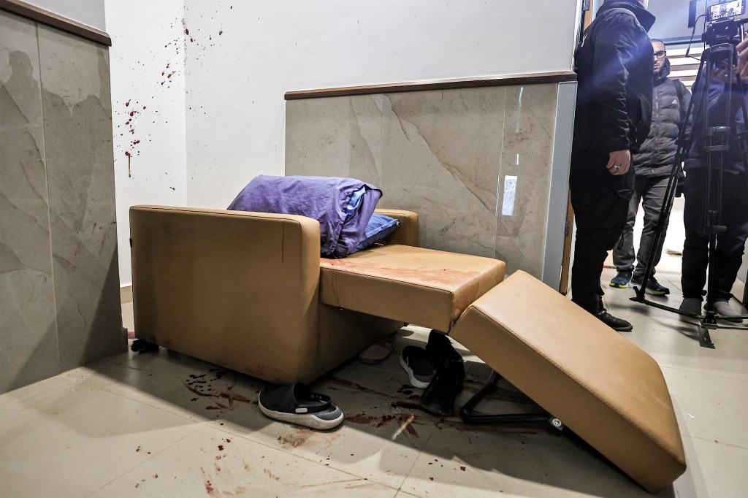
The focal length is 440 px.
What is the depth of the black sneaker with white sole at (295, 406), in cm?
124.4
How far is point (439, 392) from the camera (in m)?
1.383
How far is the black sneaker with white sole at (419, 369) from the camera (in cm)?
154.5
